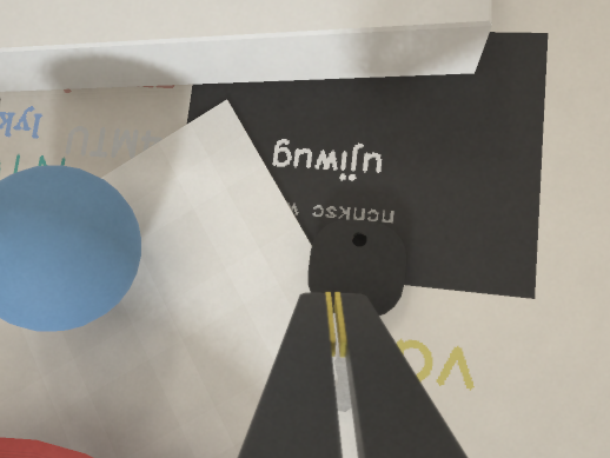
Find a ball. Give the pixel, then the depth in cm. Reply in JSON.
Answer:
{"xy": [51, 249], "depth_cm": 11.9}

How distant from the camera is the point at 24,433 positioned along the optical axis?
0.156 metres

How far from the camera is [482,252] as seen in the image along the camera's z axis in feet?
0.475

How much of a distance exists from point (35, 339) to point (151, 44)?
0.093 metres

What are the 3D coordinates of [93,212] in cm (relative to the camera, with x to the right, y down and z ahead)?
(-5.0, -0.4, 12.6)

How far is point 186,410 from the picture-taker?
149mm

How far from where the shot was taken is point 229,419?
14.7cm

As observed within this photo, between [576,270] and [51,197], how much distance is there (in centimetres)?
13.0

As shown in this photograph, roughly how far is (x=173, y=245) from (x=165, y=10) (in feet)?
0.211

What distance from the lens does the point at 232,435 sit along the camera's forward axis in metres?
0.147

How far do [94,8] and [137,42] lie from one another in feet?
0.054

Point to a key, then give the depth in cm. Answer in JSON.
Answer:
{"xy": [357, 273], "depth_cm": 14.4}

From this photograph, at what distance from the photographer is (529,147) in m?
0.147

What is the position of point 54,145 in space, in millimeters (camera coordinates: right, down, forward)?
(-79, -27, 169)

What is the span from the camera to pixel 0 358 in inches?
6.30

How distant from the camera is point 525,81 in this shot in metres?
0.149
